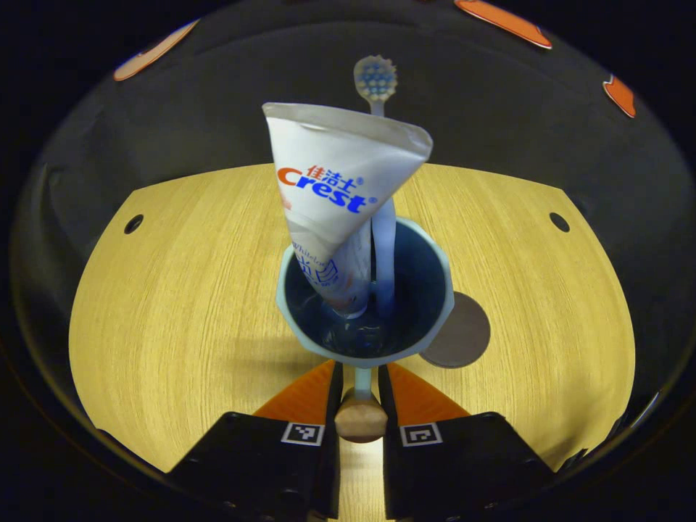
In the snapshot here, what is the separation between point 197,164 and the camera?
36.8 cm

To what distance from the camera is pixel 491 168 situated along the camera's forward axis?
346mm

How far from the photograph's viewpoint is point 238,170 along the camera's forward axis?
395mm

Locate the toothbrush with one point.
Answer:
[376,80]

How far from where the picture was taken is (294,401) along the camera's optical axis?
87 millimetres

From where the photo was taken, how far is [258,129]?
30.2 cm

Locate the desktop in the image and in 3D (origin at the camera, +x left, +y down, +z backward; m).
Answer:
[182,304], at (0.217, 0.063, -0.242)

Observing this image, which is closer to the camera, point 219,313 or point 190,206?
point 219,313

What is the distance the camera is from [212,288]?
0.255 m

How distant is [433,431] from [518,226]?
0.387m

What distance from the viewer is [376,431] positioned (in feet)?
0.231

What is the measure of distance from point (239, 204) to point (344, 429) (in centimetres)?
37.5

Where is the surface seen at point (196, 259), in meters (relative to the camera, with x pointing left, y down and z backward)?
(0.219, -0.004, -0.283)

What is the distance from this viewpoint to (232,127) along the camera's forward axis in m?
0.290

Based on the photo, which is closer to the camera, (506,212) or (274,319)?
(274,319)

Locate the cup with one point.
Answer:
(365, 293)

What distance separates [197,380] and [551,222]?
2.091ft

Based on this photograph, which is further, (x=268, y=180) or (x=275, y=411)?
(x=268, y=180)

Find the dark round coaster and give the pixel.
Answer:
(465, 335)

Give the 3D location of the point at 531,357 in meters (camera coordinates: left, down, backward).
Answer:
(-0.218, 0.130, -0.188)

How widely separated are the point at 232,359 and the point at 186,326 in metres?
0.083

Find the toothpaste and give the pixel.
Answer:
(334, 196)
